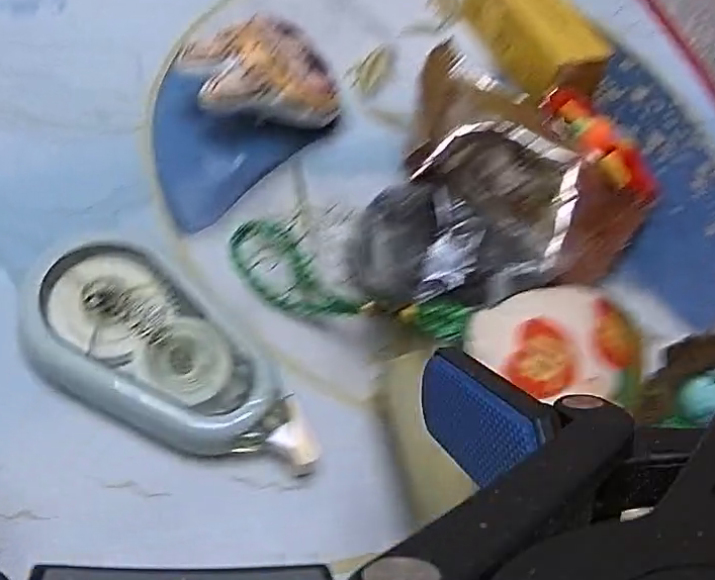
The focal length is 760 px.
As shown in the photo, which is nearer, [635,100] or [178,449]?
[178,449]

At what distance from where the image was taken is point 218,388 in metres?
0.208

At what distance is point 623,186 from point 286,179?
126 millimetres

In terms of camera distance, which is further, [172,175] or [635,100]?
[635,100]

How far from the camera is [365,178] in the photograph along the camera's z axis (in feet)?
0.899

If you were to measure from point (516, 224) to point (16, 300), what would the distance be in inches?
6.10

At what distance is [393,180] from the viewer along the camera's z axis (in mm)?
277

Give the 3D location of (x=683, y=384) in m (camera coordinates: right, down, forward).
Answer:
(0.106, 0.033, 0.227)

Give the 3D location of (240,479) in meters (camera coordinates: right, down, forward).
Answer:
(-0.031, 0.053, 0.205)

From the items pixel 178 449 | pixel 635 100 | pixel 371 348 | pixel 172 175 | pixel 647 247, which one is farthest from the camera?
pixel 635 100

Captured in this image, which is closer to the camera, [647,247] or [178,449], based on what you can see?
[178,449]

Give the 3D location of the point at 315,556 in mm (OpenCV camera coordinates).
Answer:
(-9, 73, 198)

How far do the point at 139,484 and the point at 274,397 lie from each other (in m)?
0.045

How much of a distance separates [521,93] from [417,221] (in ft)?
0.417

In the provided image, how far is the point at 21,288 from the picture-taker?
219 mm

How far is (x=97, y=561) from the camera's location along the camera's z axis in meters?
0.183

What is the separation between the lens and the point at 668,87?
0.345 meters

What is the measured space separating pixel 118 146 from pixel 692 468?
0.229 m

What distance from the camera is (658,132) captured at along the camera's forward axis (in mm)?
323

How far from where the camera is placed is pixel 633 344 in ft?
0.692

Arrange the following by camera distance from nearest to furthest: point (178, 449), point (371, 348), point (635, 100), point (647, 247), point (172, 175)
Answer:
point (178, 449) < point (371, 348) < point (172, 175) < point (647, 247) < point (635, 100)

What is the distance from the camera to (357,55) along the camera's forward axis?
313 millimetres

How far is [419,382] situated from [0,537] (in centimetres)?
12.1
